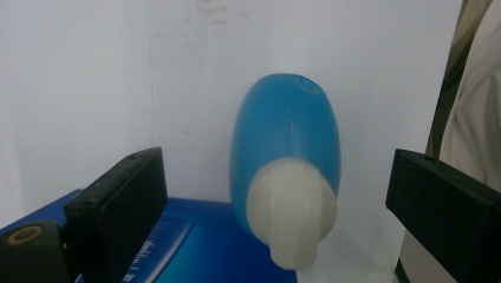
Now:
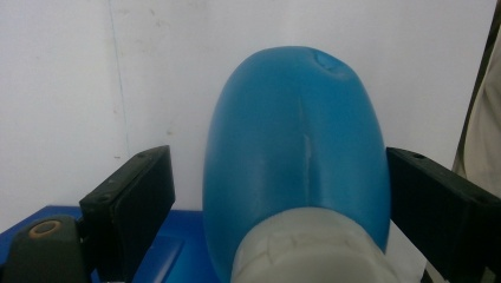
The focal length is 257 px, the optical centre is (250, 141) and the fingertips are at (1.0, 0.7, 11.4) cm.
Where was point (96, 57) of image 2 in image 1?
[134, 68]
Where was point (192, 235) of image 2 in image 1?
[201, 216]
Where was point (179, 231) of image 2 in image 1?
[189, 212]
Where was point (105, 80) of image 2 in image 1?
[139, 87]
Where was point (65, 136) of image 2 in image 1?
[100, 130]
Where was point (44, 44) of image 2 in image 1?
[94, 55]
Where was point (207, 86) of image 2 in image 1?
[222, 96]
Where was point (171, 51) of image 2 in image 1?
[195, 67]
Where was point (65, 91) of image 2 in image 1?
[105, 94]
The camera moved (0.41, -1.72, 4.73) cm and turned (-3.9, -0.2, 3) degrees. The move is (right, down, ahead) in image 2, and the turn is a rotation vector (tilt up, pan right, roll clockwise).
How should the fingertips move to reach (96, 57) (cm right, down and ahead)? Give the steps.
In image 1: (134, 68)
Lens distortion: small
Without the rotation = (134, 68) rotated by (3.9, 0.2, -3) degrees = (128, 55)
Shift in x = 128 - 96 = 32 px
Pixels from centre = 128 - 250 = -122 px
Depth = (focal length * move right - pixels from centre * move ahead) / shift = (257 * 0.41 - (-122) * 4.73) / 32 = (105.37 - (-577.06)) / 32 = 682.43 / 32 = 21.3 cm
Right of the camera ~ -12.9 cm
Down from the camera ~ -7.1 cm
From the fingertips = (right, down, depth) - fingertips = (-12.9, -7.1, 21.3) - (1.0, 0.7, 11.4) = (-13.9, -7.8, 9.9) cm
Would closing now pinch that exact spot? no
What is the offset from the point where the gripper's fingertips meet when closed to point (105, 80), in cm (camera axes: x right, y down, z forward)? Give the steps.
In image 1: (139, 87)
Lens distortion: small
Without the rotation = (139, 87) rotated by (3.9, 0.2, -3) degrees = (135, 75)
Shift in x = 135 - 105 = 30 px
Pixels from centre = 135 - 250 = -115 px
Depth = (focal length * move right - pixels from centre * move ahead) / shift = (257 * 0.41 - (-115) * 4.73) / 30 = (105.37 - (-543.95)) / 30 = 649.32 / 30 = 21.6 cm
Right of the camera = (x - centre x) * depth / focal length = (105 - 250) * 21.6 / 257 = -12.2 cm
Down from the camera = (y - centre y) * depth / focal length = (80 - 141) * 21.6 / 257 = -5.1 cm
From the fingertips = (right, down, depth) - fingertips = (-12.2, -5.1, 21.6) - (1.0, 0.7, 11.4) = (-13.2, -5.8, 10.2) cm
Would closing now pinch that exact spot? no
